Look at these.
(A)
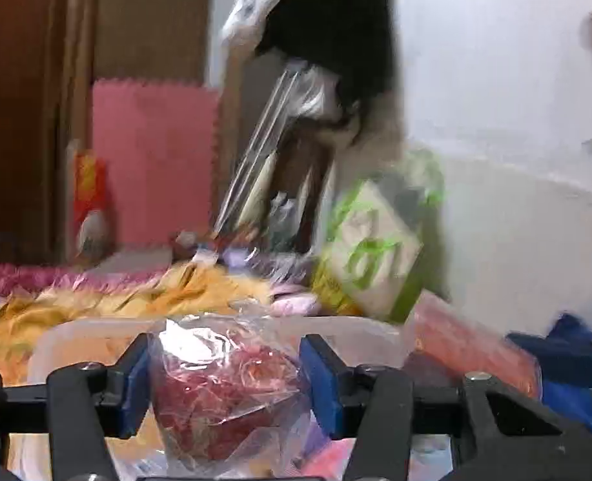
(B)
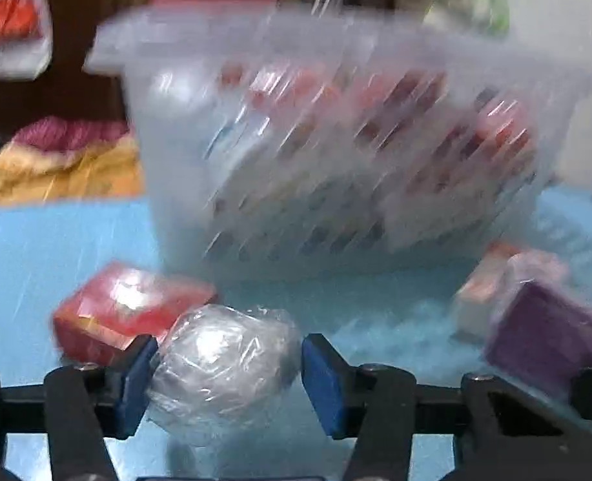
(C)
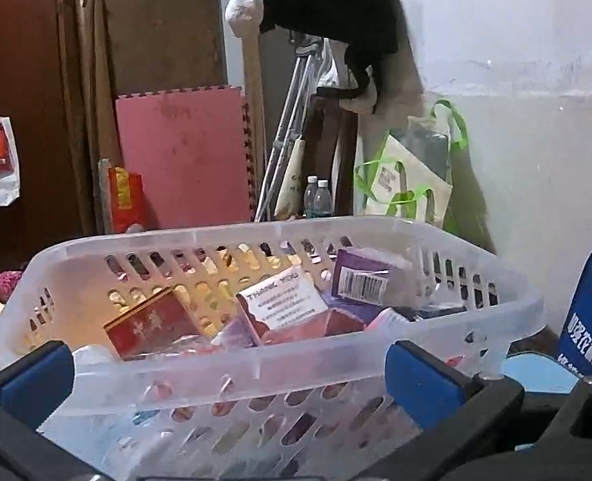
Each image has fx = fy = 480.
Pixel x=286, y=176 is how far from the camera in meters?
1.81 m

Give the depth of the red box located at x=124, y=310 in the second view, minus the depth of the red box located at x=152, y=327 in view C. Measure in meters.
-0.14 m

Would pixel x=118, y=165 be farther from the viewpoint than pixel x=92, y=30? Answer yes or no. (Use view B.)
No

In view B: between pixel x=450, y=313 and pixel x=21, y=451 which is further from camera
Pixel x=450, y=313

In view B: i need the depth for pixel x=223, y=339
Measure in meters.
0.14 m

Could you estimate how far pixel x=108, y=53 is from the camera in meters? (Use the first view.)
2.35 m

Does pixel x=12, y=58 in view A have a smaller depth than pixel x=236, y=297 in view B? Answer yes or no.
No

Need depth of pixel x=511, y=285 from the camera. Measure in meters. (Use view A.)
0.89 m

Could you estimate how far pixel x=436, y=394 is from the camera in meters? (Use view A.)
0.10 m

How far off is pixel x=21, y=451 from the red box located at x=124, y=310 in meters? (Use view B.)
0.07 m

